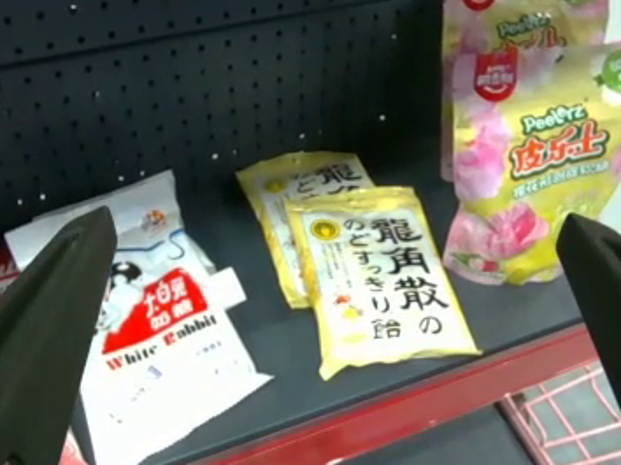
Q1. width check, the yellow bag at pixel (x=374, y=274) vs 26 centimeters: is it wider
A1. no

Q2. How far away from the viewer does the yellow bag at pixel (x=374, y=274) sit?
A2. 49.2 centimeters

